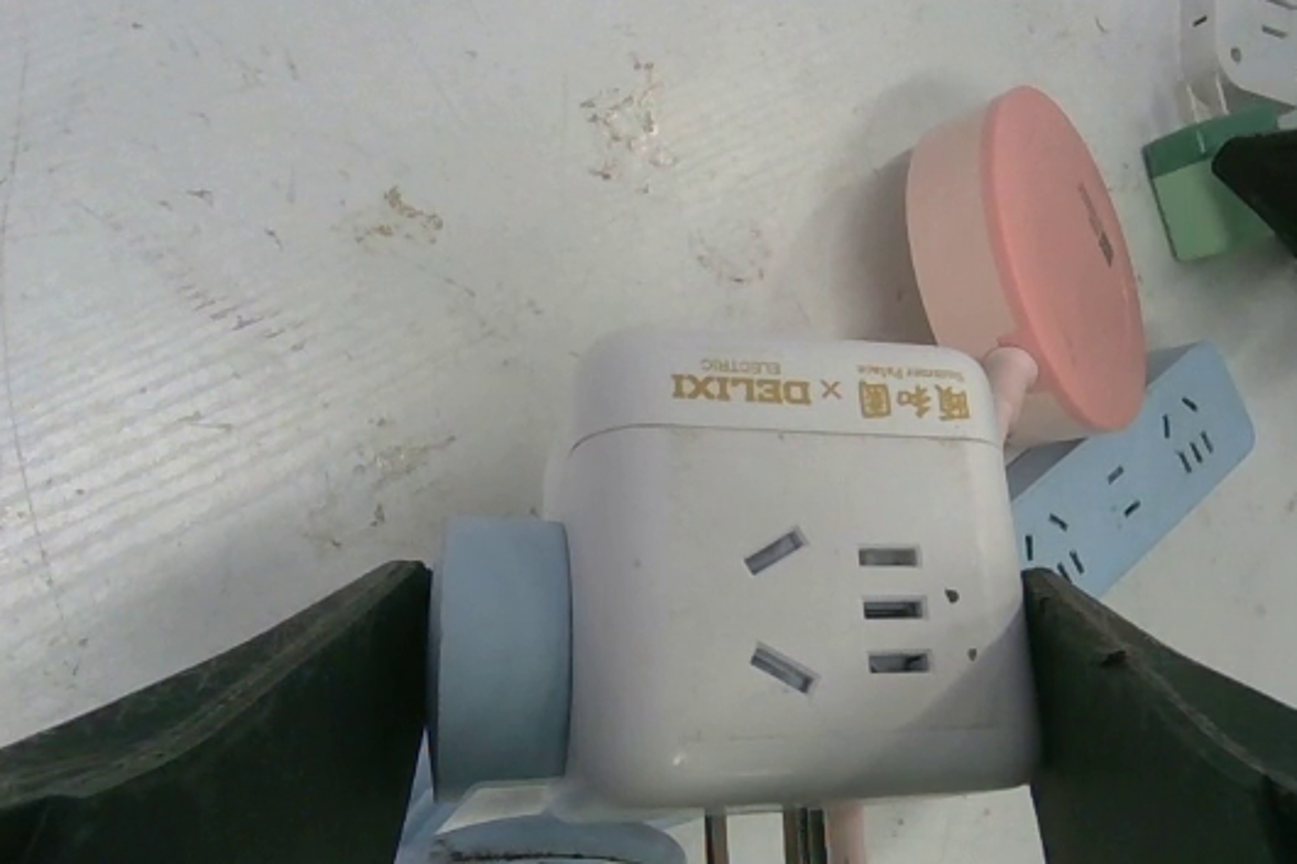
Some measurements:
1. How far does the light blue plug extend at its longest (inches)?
1.2 in.
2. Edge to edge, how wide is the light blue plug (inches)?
0.6 in.
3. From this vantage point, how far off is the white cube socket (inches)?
4.8 in.
